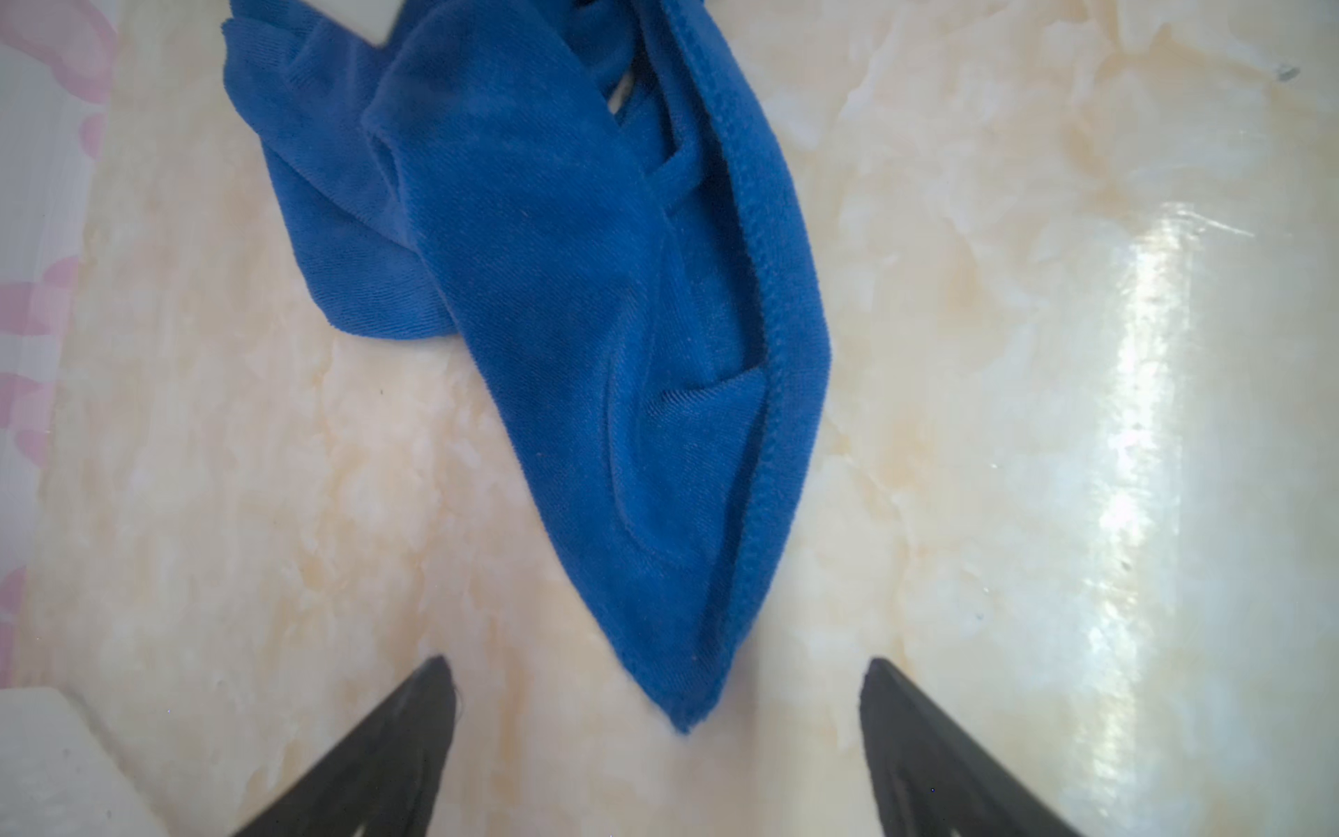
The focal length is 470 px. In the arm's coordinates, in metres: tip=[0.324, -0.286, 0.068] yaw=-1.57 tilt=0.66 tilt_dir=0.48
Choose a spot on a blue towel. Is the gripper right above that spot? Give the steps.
Blue towel: at (588, 236)
Where the gripper would land: (706, 612)
Error right in the image: about -0.026 m
Error up in the image: about 0.104 m
Image right, in the arm's axes = (cos(yaw), sin(yaw)) = (cos(-1.57), sin(-1.57)) = (0.001, -1.000)
Image up, in the arm's axes = (-sin(yaw), cos(yaw)) = (1.000, 0.001)
Move = error right * image right + error up * image up = -0.026 * (0.001, -1.000) + 0.104 * (1.000, 0.001) = (0.104, 0.026) m
New position = tip + move = (0.324, -0.286) + (0.104, 0.026) = (0.428, -0.260) m
Length of the move = sqrt(0.104^2 + 0.026^2) = 0.107 m
Lined up (within 0.02 m)? 0.107 >= 0.02, so no
